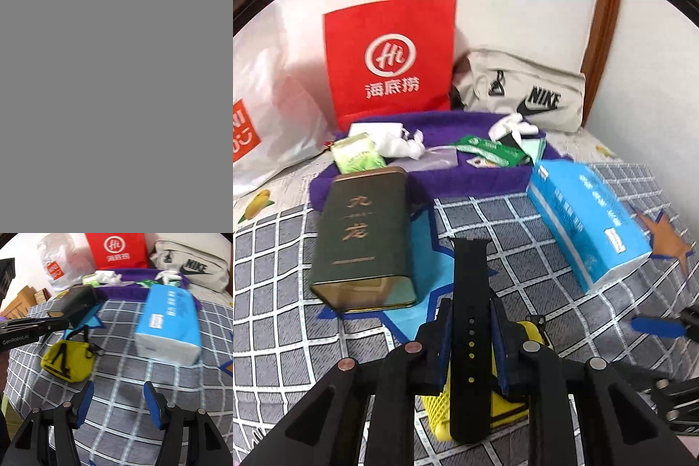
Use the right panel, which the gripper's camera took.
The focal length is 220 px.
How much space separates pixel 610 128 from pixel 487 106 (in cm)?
47.4

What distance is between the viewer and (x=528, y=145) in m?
0.327

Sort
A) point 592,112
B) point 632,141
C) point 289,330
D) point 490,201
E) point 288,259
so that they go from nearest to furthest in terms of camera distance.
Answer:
point 289,330 → point 288,259 → point 490,201 → point 632,141 → point 592,112

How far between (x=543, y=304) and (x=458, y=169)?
0.171m

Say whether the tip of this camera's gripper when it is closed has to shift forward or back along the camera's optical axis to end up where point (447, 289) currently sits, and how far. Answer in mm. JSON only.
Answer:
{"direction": "forward", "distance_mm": 65}

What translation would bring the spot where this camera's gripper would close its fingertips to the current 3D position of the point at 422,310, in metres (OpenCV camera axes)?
(-0.040, 0.022, 0.051)

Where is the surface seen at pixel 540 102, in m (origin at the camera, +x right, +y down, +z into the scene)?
(0.158, -0.287, 0.400)

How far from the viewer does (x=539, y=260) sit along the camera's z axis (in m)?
0.224

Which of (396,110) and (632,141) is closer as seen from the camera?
(396,110)

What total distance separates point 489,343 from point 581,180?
215 mm

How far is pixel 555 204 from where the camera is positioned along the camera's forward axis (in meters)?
0.229

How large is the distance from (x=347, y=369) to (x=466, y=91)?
19.21 inches

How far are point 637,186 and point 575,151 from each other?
159 mm

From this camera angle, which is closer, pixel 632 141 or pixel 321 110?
pixel 321 110

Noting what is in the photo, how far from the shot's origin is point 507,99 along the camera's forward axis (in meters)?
0.387

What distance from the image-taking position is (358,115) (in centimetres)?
33.8

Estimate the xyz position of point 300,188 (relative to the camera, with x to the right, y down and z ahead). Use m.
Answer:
(-0.258, -0.076, 0.269)

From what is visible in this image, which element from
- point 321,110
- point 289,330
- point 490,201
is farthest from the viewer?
point 321,110

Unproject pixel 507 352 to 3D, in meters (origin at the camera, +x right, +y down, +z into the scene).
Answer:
(0.016, 0.045, 0.073)

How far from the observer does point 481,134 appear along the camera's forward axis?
1.247 feet

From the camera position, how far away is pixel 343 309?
0.165m

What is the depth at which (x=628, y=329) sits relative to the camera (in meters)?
0.176

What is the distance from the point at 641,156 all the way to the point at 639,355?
2.000 ft

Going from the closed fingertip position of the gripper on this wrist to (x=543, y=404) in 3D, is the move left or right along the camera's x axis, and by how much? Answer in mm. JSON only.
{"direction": "right", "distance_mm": 20}

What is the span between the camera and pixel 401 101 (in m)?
0.348

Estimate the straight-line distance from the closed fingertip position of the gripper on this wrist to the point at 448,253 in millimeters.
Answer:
95
